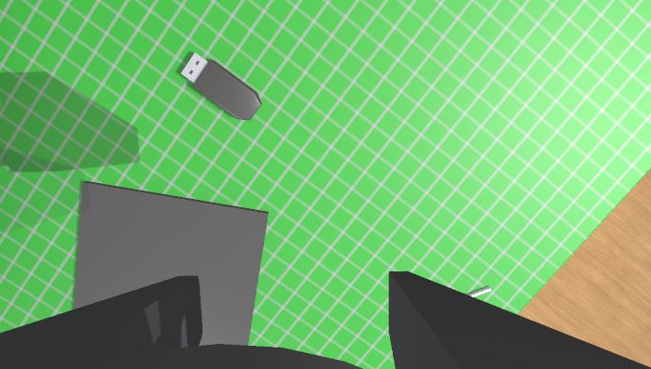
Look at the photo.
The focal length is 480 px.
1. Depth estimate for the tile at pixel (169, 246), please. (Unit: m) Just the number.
0.290
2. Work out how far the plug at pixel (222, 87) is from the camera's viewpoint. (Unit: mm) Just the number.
265
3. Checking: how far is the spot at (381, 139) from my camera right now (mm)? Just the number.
279
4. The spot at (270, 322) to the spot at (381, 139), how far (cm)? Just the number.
13.3
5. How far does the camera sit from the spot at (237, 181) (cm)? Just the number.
28.5
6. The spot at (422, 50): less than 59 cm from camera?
Yep
